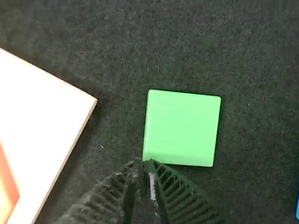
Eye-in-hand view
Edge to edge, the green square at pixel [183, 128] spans 36 mm.
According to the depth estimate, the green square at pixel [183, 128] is 128 mm from the camera.
